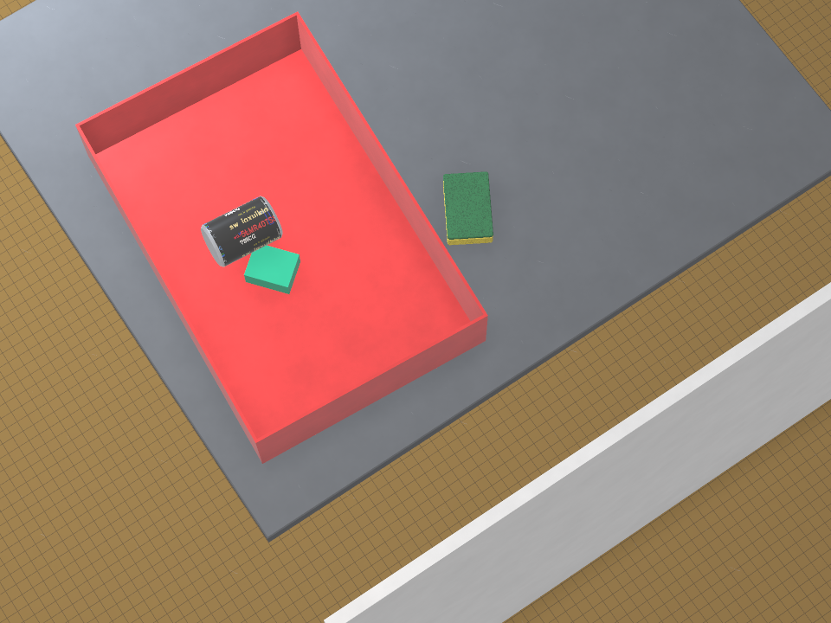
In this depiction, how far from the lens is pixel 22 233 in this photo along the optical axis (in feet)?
12.355

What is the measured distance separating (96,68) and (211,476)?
0.891 meters

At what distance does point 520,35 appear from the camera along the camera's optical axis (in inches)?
122.36

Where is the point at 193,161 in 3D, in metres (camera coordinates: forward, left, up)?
(3.032, 0.362, 0.245)

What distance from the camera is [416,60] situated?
3094mm

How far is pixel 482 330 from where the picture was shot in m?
2.872

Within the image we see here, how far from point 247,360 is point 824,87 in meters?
1.559

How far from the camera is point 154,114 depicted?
302.6 cm

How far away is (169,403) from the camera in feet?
11.954

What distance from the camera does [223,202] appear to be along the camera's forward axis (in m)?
3.007

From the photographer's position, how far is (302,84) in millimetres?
3077

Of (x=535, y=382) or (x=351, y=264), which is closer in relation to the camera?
(x=351, y=264)

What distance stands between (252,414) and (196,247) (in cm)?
29.7

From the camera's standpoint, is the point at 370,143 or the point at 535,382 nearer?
the point at 370,143

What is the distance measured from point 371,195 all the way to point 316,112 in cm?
17.4

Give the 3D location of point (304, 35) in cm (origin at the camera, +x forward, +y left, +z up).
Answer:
(301.3, 18.0, 44.9)

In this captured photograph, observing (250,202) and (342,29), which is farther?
(342,29)
